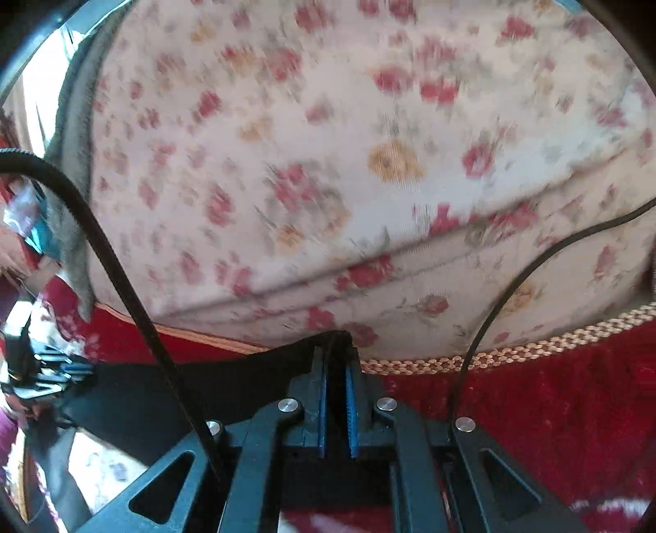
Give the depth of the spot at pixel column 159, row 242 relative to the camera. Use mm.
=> 166 mm
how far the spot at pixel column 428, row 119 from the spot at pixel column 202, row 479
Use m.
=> 0.144 m
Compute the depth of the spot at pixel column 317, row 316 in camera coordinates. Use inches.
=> 5.4 in
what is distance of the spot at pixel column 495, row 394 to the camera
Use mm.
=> 102 mm
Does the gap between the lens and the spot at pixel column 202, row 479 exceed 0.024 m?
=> yes
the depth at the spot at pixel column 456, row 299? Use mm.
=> 102 mm
